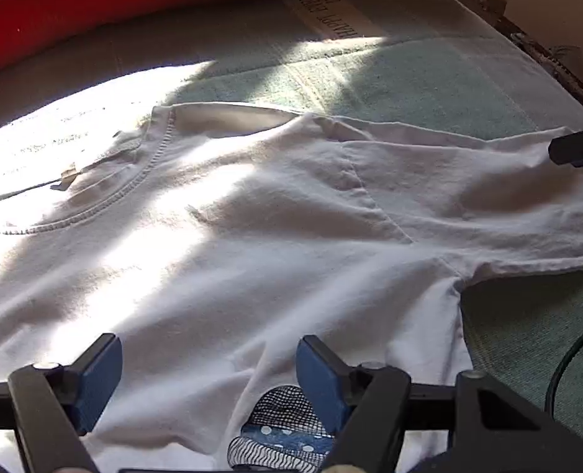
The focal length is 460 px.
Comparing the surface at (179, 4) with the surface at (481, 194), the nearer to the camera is the surface at (481, 194).
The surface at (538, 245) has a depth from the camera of 317 millimetres.
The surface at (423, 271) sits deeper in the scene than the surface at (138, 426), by 73 millimetres.
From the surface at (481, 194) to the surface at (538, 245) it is 61 millimetres.
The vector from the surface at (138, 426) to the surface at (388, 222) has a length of 208 millimetres.
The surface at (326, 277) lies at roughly 291 millimetres from the camera.
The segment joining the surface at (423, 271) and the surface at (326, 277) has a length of 64 millimetres.
